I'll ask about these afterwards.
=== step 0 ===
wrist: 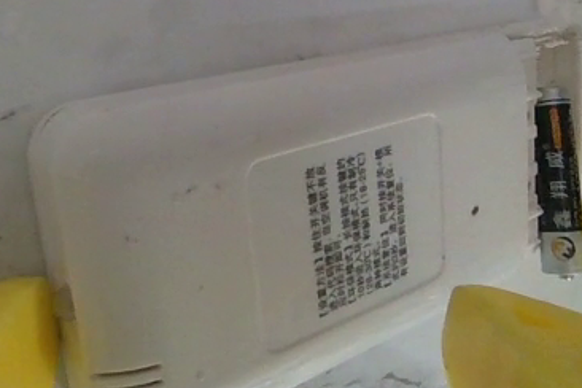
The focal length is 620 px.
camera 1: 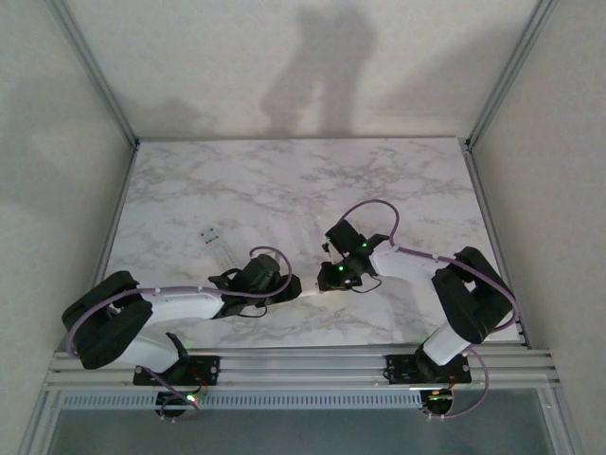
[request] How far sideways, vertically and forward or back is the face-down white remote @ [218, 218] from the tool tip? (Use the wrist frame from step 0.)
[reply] left 0.5 cm; up 1.7 cm; forward 0.2 cm
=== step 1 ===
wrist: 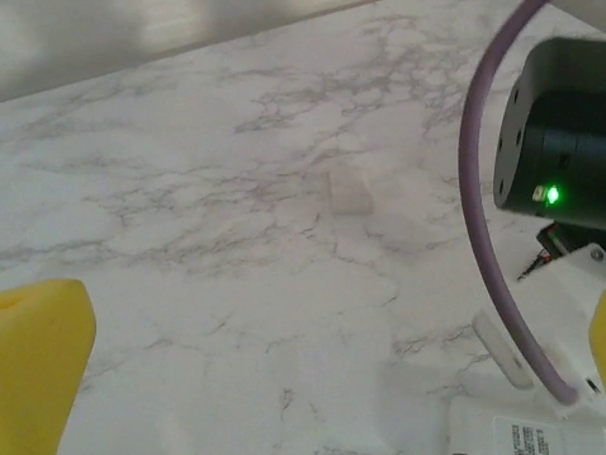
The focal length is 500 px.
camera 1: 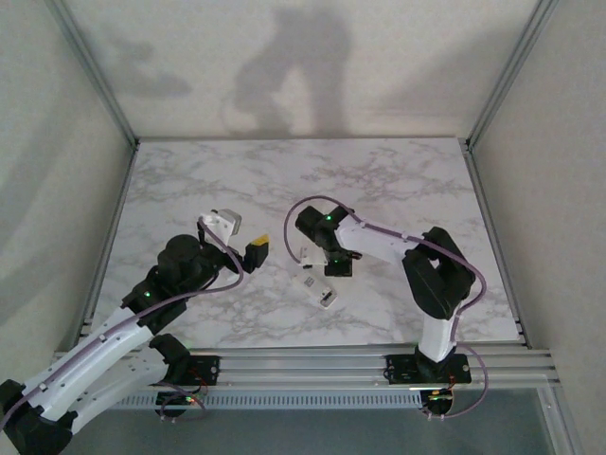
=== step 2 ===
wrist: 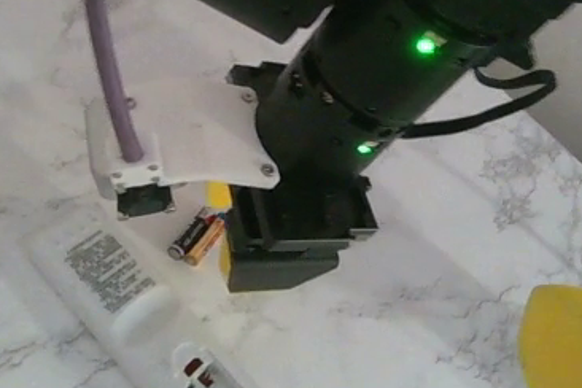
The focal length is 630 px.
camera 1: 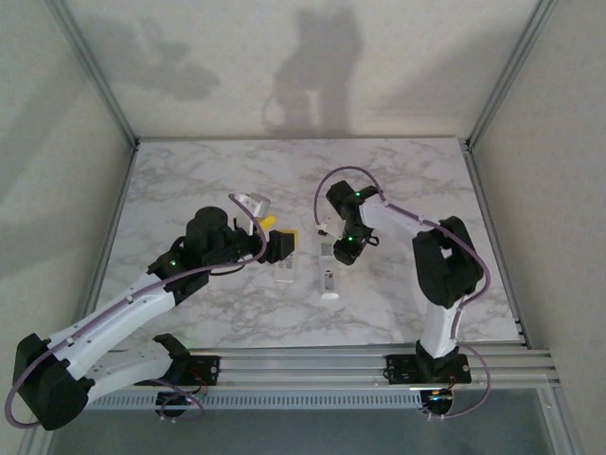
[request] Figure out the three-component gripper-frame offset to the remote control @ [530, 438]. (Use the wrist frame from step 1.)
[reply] right 11.4 cm; down 22.3 cm; forward 10.9 cm
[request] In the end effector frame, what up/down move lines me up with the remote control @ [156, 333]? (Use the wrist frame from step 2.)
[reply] down 18.9 cm
